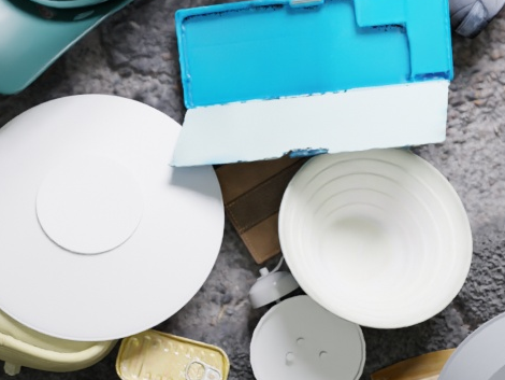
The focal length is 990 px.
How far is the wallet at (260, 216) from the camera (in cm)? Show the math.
Opposite edges: (260, 161), (260, 264)
Real size ≈ 9.6 cm
Size in the image = 264 - 161 = 103 px
Depth = focal length × real size / size in the image = 990 × 9.6 / 103 = 92.3 cm
